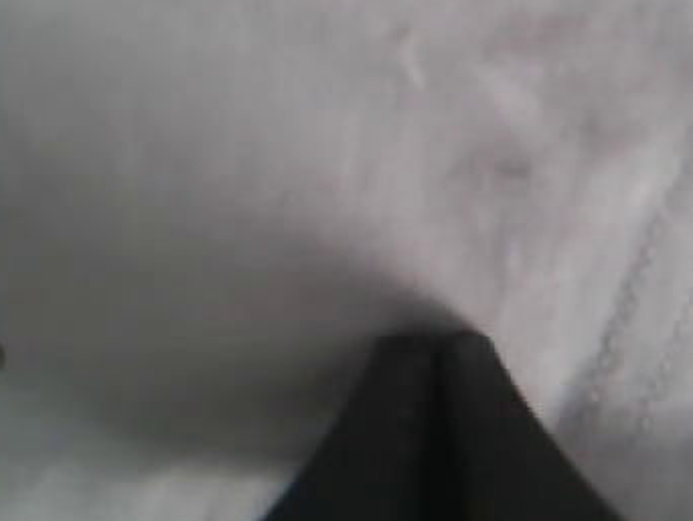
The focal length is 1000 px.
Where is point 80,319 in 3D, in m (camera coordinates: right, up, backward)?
(-0.027, -0.006, -0.107)

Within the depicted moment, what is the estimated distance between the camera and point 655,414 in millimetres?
116

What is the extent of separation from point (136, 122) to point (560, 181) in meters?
0.046

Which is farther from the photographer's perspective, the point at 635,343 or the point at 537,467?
the point at 635,343

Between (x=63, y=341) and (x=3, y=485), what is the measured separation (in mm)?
18

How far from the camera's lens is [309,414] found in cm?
11.4

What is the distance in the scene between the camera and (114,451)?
11.3cm

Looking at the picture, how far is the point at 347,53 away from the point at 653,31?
0.035 m

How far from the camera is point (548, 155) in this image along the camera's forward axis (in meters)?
0.109

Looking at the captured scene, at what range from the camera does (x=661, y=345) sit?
0.115 metres

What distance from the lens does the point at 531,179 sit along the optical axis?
0.359 ft

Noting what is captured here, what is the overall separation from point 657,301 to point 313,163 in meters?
0.043

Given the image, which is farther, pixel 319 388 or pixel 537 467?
pixel 319 388

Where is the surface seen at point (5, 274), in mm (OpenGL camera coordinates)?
(-34, -1, -105)

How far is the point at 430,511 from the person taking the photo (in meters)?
0.106

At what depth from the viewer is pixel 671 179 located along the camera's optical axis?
0.111m

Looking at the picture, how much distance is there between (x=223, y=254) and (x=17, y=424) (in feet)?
0.092

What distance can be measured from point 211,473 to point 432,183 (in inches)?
1.59

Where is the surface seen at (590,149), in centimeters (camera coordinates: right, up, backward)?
(2.7, 1.2, -11.0)

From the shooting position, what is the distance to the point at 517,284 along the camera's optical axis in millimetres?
112
